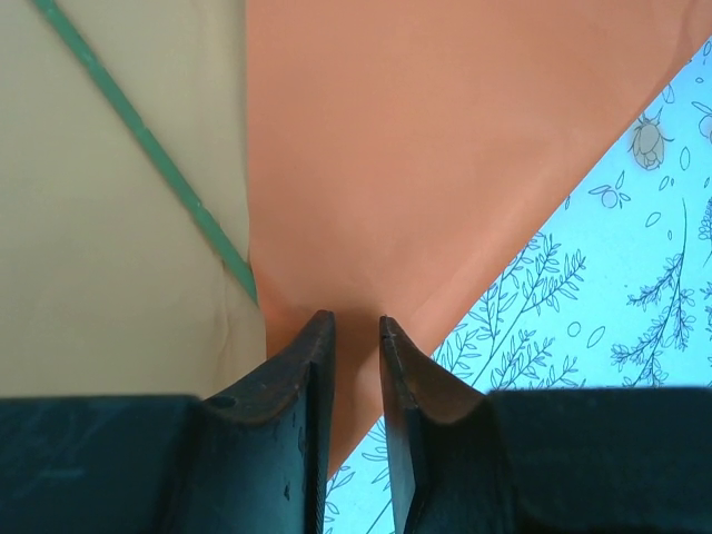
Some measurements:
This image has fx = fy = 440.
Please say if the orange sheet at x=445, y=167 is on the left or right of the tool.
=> Right.
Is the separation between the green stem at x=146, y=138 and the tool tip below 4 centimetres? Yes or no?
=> No.
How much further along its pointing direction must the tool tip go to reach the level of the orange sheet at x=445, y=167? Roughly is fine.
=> ~2 inches.
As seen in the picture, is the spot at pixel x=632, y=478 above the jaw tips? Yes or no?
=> No.
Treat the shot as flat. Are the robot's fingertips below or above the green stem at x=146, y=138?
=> Below.
